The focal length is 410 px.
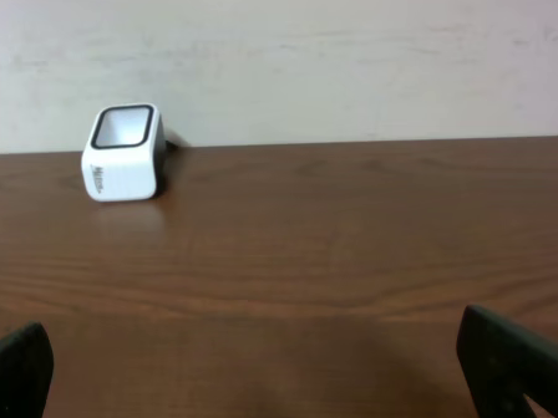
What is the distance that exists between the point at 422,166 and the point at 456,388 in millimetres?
323

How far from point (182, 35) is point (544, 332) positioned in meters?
0.509

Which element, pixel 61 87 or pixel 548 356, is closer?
pixel 548 356

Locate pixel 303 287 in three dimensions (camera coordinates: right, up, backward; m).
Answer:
(0.020, -0.067, -0.349)

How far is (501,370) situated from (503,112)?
582 millimetres

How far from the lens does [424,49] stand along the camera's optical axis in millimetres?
536

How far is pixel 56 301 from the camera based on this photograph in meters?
0.341

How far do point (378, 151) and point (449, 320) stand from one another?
30.9 centimetres

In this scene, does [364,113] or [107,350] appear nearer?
[107,350]

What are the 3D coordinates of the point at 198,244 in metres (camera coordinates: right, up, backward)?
(-0.082, -0.036, -0.406)

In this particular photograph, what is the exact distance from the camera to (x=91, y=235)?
1.397 feet

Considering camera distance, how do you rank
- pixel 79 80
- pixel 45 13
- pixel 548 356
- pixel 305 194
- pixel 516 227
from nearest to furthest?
1. pixel 548 356
2. pixel 516 227
3. pixel 305 194
4. pixel 45 13
5. pixel 79 80

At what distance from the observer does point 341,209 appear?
1.480 feet

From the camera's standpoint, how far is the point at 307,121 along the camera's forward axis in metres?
0.593

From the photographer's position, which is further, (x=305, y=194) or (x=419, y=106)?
(x=419, y=106)

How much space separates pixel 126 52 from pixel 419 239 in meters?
0.452

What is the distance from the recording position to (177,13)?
51.9 cm

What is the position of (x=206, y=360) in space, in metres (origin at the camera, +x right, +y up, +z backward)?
(-0.053, -0.109, -0.289)

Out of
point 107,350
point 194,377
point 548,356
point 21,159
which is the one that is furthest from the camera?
point 21,159

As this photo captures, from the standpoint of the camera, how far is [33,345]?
8.4 cm

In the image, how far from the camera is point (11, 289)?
1.171ft

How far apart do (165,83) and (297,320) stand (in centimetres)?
40.8

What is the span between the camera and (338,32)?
0.528m
